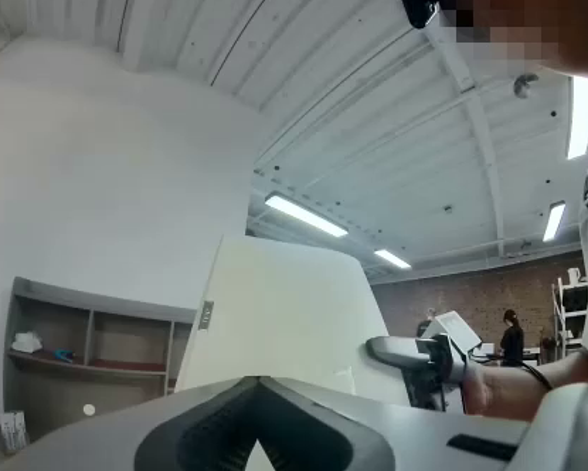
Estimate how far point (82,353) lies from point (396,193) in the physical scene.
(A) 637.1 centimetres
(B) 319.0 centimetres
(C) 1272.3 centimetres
B
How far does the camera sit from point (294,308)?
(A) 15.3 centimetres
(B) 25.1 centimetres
B
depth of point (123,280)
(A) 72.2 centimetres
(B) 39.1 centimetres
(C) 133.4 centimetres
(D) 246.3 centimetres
A
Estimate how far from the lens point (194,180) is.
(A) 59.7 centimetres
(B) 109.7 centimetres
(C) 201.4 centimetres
B
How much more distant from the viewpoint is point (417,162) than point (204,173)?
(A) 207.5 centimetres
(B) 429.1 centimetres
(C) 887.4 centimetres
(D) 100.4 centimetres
D
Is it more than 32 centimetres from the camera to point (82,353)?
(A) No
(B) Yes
B
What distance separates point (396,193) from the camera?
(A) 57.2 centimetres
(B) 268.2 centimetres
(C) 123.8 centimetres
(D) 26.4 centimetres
B
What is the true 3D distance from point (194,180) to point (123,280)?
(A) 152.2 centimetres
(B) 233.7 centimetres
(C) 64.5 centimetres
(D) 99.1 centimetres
C
